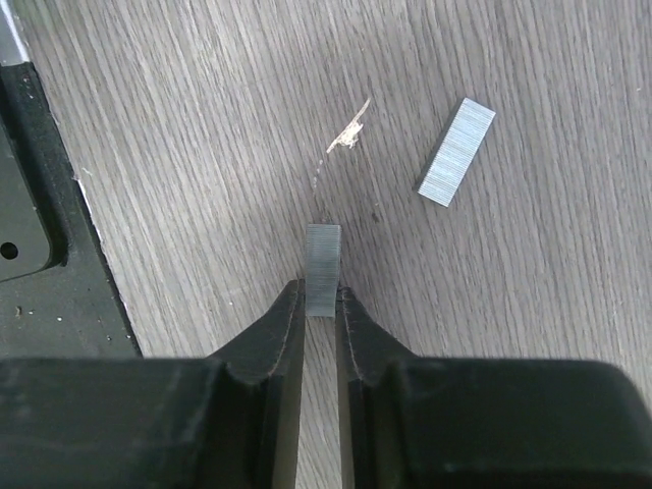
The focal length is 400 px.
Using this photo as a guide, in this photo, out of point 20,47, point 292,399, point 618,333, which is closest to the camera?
point 292,399

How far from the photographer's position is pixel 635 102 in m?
0.14

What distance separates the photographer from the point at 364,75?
13.8 centimetres

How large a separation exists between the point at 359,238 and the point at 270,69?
0.221 feet

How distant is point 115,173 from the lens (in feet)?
0.47

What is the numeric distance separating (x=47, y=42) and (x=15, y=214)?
60 millimetres

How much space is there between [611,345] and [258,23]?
0.592 feet

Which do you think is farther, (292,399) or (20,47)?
(20,47)

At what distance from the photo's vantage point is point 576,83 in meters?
0.14

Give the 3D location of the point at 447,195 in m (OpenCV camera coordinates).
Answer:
(0.042, -0.017, 0.140)

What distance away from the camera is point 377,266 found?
0.493 feet

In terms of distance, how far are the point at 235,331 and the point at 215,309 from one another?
0.01 metres

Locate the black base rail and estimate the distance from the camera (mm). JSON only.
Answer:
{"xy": [41, 265], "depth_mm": 141}

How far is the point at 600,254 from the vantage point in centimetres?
15.1

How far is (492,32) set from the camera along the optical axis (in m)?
0.14

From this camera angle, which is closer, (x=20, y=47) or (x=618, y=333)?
(x=20, y=47)

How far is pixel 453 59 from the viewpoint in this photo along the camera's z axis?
0.452 ft

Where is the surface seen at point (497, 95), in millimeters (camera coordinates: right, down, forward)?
(60, -53, 140)
